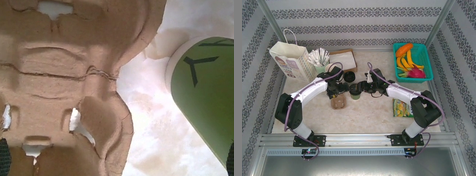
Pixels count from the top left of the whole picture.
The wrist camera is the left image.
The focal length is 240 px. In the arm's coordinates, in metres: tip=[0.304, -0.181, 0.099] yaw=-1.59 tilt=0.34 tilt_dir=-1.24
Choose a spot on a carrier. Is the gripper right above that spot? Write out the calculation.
Carrier: pixel (49, 40)
Going straight down, the gripper lands at: (92, 96)
Offset right in the image ≈ -0.021 m
Offset up in the image ≈ 0.037 m
Image right, in the arm's axes = (cos(yaw), sin(yaw)) = (cos(-1.59), sin(-1.59)) = (-0.019, -1.000)
Image up, in the arm's axes = (-sin(yaw), cos(yaw)) = (1.000, -0.019)
Move = offset right × image right + offset up × image up = -0.021 × (-0.019, -1.000) + 0.037 × (1.000, -0.019) = (0.037, 0.020) m
New position = tip + move = (0.304, -0.181) + (0.037, 0.020) = (0.341, -0.161) m
Distance to move = √(0.037² + 0.020²) = 0.042 m
Lined up (within 0.02 m)? 0.042 ≥ 0.02, so no
